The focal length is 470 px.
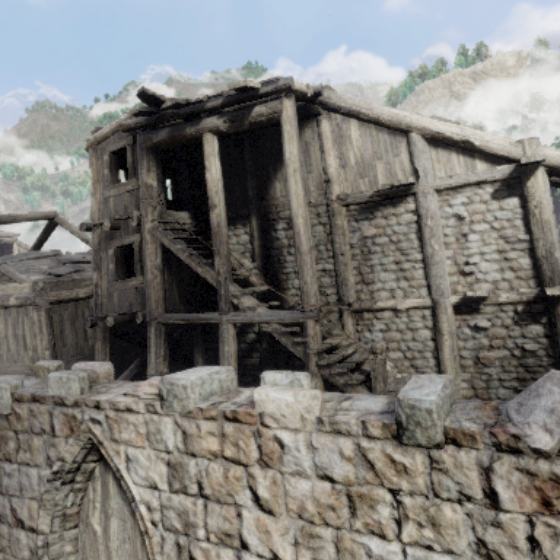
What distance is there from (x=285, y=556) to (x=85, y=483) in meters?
3.00

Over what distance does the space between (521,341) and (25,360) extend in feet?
51.6

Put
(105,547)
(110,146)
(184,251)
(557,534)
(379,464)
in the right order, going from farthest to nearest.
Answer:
(110,146) → (184,251) → (105,547) → (379,464) → (557,534)

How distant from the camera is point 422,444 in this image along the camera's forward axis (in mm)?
3781

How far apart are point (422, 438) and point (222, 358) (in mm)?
8552

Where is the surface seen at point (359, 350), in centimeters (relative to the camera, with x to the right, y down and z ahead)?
(208, 182, 1241)

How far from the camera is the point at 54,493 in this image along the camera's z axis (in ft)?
19.6

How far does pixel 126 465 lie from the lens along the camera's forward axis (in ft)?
17.6

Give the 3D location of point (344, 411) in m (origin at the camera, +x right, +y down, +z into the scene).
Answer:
(0.58, 1.18, 4.31)

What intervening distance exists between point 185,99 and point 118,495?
358 inches

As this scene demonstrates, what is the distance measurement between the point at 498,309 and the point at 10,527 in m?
10.2

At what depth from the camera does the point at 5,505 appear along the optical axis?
252 inches

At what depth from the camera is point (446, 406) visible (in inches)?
156

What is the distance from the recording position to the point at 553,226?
34.2 feet

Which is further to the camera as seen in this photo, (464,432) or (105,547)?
(105,547)

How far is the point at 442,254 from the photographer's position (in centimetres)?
1150

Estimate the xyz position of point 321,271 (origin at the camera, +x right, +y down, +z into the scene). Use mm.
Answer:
(1153, -262, 13076)

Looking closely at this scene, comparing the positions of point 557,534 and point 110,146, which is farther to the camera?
point 110,146

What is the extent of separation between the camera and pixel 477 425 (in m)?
3.70

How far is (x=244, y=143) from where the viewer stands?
13739 millimetres

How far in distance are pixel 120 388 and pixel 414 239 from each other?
27.7 ft

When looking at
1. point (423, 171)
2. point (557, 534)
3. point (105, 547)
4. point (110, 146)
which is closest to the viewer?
point (557, 534)

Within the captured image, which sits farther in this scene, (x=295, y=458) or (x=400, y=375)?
(x=400, y=375)
